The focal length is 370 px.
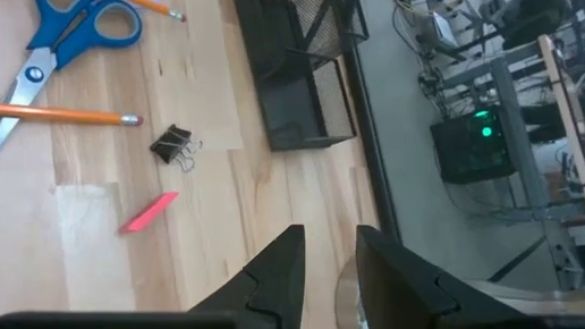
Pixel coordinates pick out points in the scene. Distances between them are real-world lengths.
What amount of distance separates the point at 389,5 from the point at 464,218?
175.3cm

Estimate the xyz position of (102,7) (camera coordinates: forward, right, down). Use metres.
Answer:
(0.306, -0.156, -0.129)

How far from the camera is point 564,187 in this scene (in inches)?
109.95

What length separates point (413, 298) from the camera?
0.065 m

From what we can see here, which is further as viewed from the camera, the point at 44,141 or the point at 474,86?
the point at 474,86

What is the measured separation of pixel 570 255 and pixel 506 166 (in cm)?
280.6

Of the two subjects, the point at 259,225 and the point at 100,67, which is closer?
the point at 100,67

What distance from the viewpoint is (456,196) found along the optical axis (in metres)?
2.855

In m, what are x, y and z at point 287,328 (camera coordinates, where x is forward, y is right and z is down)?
(0.066, -0.001, 0.030)

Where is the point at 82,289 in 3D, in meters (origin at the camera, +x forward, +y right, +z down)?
(0.259, -0.149, 0.089)

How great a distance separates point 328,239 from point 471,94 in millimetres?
2941

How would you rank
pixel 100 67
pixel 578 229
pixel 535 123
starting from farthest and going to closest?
pixel 578 229
pixel 535 123
pixel 100 67

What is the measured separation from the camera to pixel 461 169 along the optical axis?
2.676m

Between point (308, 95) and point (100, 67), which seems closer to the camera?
point (100, 67)

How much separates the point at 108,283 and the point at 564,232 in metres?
5.391

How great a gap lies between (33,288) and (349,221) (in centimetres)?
35.4

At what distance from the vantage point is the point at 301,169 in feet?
1.474

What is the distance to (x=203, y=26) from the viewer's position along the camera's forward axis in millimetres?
395

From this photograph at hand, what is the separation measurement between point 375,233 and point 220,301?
1.94 inches

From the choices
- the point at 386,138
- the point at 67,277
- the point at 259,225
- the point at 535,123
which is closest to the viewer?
the point at 67,277

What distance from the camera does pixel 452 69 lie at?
3.135 metres

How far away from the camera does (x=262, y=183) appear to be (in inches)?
15.79

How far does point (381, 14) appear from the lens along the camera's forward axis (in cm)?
269.5
